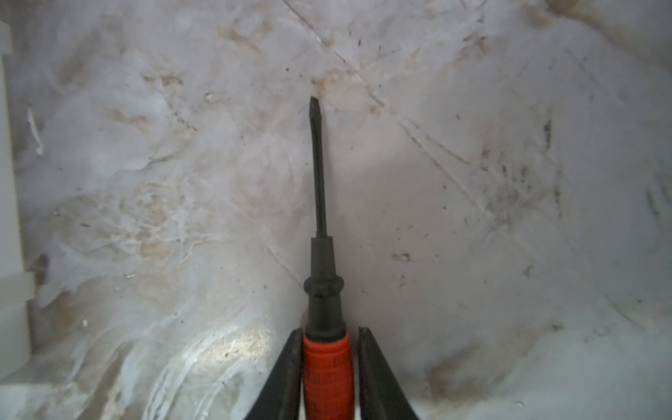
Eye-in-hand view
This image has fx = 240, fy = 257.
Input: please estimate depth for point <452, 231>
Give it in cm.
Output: 9.4 centimeters
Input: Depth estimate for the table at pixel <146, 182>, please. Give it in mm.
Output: 97 millimeters
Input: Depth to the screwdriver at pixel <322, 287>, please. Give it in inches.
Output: 3.4 inches
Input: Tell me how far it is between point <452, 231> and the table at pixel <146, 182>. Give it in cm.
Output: 12.6 centimeters
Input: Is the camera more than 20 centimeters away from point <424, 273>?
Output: no
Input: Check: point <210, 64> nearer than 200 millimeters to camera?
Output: yes
